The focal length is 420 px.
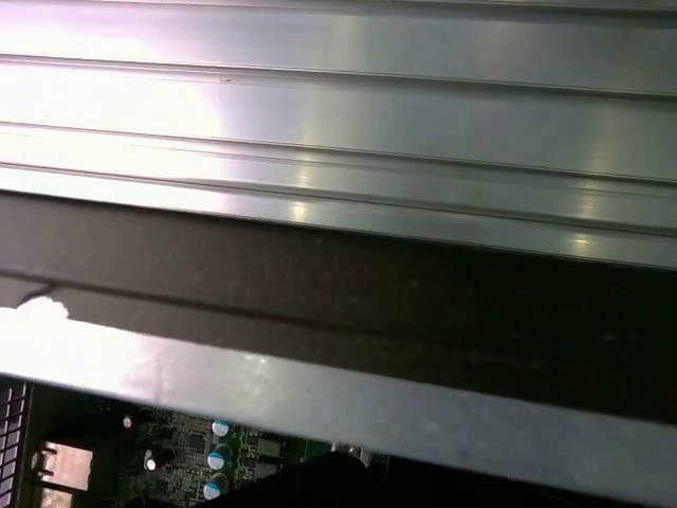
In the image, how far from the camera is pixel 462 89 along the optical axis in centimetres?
20.1

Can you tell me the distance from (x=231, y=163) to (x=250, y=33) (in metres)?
0.07

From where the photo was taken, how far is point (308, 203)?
0.706 ft

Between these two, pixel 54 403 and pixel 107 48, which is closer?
pixel 54 403

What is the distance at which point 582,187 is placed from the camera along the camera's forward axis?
0.633 feet

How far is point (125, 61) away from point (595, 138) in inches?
9.64

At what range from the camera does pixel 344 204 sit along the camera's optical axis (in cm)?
21.2

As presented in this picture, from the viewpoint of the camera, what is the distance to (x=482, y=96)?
0.20 m

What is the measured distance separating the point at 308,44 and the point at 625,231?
17.8 centimetres

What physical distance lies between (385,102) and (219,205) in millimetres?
101

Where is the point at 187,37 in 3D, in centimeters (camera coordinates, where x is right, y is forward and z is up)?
(-8.0, 22.4, 12.1)

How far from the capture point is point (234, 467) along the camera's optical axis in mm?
190

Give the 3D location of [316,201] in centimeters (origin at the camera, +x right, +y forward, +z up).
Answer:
(-1.0, 21.4, 3.1)

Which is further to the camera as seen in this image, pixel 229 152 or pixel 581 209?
pixel 229 152

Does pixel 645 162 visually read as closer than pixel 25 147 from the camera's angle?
Yes

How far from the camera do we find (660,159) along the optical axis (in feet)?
0.61

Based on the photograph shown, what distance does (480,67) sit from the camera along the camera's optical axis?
20.0 centimetres
